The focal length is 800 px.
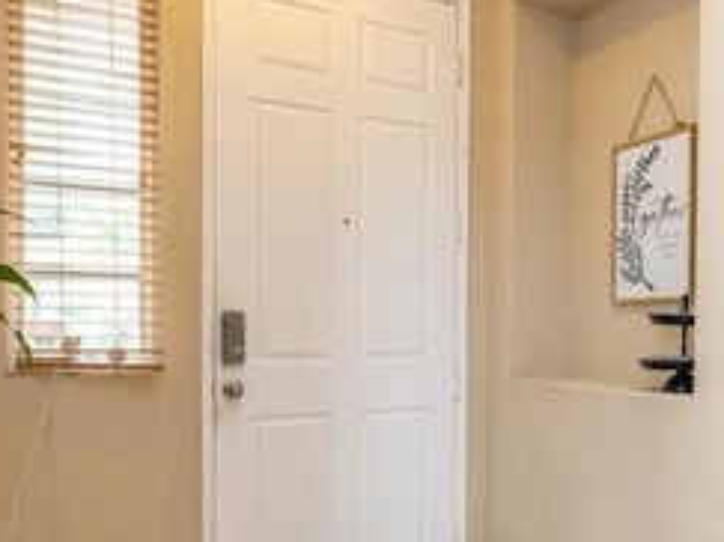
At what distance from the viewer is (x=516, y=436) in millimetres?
3192

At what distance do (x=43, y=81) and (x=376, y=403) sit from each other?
1.53m

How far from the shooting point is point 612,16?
3200 mm

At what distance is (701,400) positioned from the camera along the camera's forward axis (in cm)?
221

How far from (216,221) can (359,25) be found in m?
0.96

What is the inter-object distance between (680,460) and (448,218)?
4.93 ft

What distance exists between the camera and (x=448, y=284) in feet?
11.1

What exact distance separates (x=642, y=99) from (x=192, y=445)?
2.07 m

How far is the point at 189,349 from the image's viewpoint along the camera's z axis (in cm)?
304

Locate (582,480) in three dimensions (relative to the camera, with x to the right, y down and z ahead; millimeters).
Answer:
(791, 760, 2753)

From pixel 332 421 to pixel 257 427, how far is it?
0.27m

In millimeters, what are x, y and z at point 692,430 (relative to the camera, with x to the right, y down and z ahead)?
(992, 480, 2238)

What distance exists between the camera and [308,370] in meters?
3.18

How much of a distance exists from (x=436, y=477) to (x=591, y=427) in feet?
2.77

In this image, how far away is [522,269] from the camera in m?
3.31

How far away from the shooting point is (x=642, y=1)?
9.92 ft

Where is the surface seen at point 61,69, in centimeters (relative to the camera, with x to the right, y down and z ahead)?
(-89, -62, 297)

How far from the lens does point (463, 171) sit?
3.43 meters
